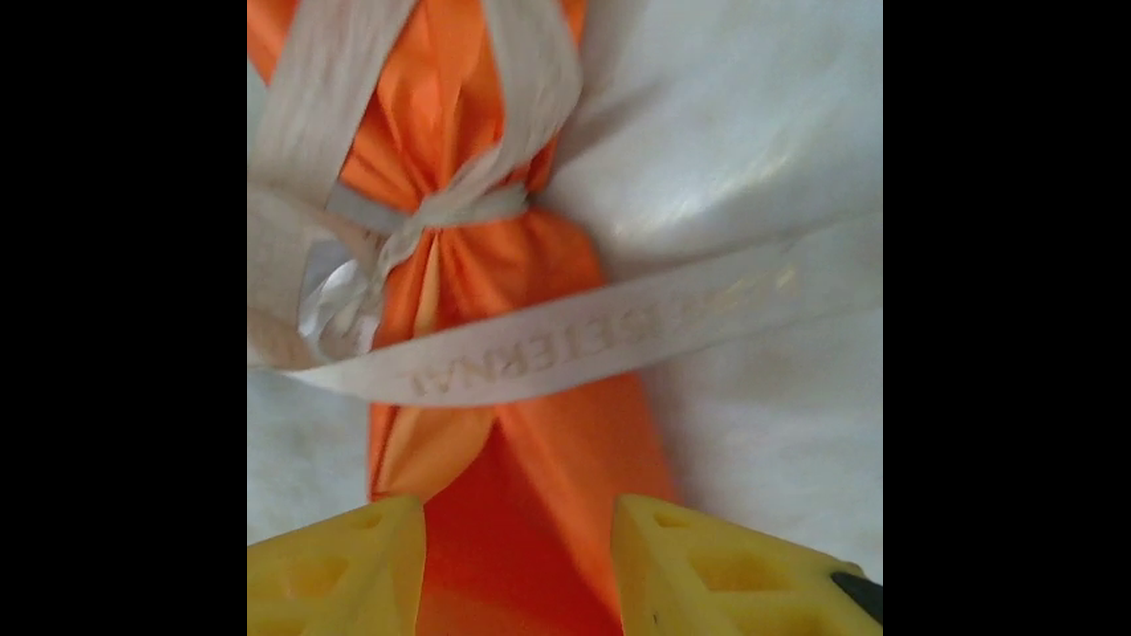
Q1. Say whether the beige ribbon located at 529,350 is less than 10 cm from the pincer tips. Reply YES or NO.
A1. YES

